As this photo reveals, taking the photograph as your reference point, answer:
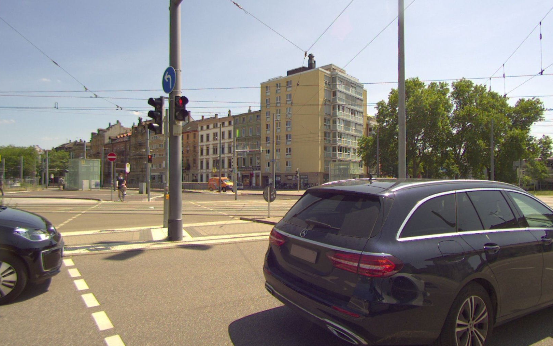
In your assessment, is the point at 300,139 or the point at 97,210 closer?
the point at 97,210

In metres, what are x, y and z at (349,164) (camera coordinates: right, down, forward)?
(10.48, -1.20, 48.70)

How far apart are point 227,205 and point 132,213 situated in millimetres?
5200

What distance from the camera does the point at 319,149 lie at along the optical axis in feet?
216

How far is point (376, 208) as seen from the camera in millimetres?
2516

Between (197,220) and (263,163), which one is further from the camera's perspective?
(263,163)

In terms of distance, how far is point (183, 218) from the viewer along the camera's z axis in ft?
39.1

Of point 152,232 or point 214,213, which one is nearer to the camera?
point 152,232

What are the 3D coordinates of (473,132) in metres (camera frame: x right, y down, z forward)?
(33.77, -6.64, 58.12)

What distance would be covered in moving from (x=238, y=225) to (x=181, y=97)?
165 inches

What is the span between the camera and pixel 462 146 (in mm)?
58502

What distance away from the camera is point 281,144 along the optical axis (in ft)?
233

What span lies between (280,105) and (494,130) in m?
39.3

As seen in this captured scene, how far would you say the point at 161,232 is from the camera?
8581mm

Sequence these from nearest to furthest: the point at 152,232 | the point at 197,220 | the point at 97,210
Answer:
the point at 152,232 < the point at 197,220 < the point at 97,210

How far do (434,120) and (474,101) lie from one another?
13.8m

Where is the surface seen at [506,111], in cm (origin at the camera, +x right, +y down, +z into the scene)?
(4367, -1129, 6458)

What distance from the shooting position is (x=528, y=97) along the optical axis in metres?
64.2

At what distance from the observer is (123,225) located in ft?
33.7

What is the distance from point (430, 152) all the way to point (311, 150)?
25855 mm

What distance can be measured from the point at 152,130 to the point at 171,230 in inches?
87.5

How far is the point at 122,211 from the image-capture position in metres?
14.3

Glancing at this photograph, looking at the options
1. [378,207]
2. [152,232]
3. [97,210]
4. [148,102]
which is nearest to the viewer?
[378,207]
